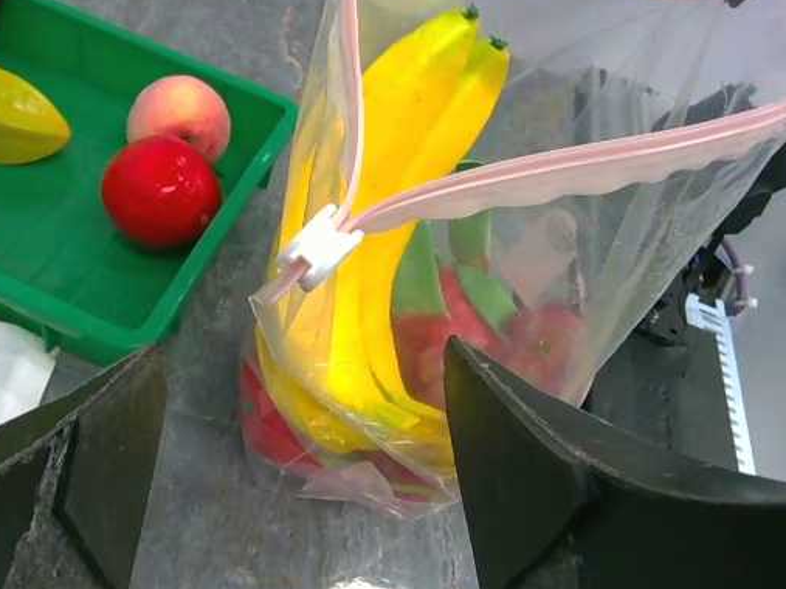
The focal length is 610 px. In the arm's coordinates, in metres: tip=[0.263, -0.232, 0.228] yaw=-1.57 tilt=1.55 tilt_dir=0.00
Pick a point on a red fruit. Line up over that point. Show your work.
Red fruit: at (163, 197)
Spot straight below the gripper: (304, 357)
Gap right in the image ≈ -0.063 m
Gap up in the image ≈ 0.194 m
Image right, in the arm's axes = (cos(yaw), sin(yaw)) = (cos(-1.57), sin(-1.57)) = (0.001, -1.000)
Image up, in the arm's axes = (-sin(yaw), cos(yaw)) = (1.000, 0.001)
Move = gap right * image right + gap up * image up = -0.063 * (0.001, -1.000) + 0.194 * (1.000, 0.001) = (0.194, 0.063) m
Target = tip + move = (0.263, -0.232) + (0.194, 0.063) = (0.457, -0.169) m
Distance to move = sqrt(0.194^2 + 0.063^2) = 0.204 m
Lined up to begin with (within 0.02 m)? 0.204 >= 0.02, so no
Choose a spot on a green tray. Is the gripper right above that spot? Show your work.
Green tray: at (20, 239)
Spot straight below the gripper: (304, 357)
Gap right in the image ≈ -0.157 m
Gap up in the image ≈ 0.194 m
Image right, in the arm's axes = (cos(yaw), sin(yaw)) = (cos(-1.57), sin(-1.57)) = (0.001, -1.000)
Image up, in the arm's axes = (-sin(yaw), cos(yaw)) = (1.000, 0.001)
Move = gap right * image right + gap up * image up = -0.157 * (0.001, -1.000) + 0.194 * (1.000, 0.001) = (0.194, 0.157) m
Target = tip + move = (0.263, -0.232) + (0.194, 0.157) = (0.457, -0.075) m
Distance to move = sqrt(0.194^2 + 0.157^2) = 0.250 m
Lined up (within 0.02 m)? 0.250 >= 0.02, so no
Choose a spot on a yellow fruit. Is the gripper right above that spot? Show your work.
Yellow fruit: at (17, 127)
Spot straight below the gripper: (304, 357)
Gap right in the image ≈ -0.170 m
Gap up in the image ≈ 0.258 m
Image right, in the arm's axes = (cos(yaw), sin(yaw)) = (cos(-1.57), sin(-1.57)) = (0.001, -1.000)
Image up, in the arm's axes = (-sin(yaw), cos(yaw)) = (1.000, 0.001)
Move = gap right * image right + gap up * image up = -0.170 * (0.001, -1.000) + 0.258 * (1.000, 0.001) = (0.258, 0.170) m
Target = tip + move = (0.263, -0.232) + (0.258, 0.170) = (0.521, -0.062) m
Distance to move = sqrt(0.258^2 + 0.170^2) = 0.309 m
Lined up (within 0.02 m)? 0.309 >= 0.02, so no
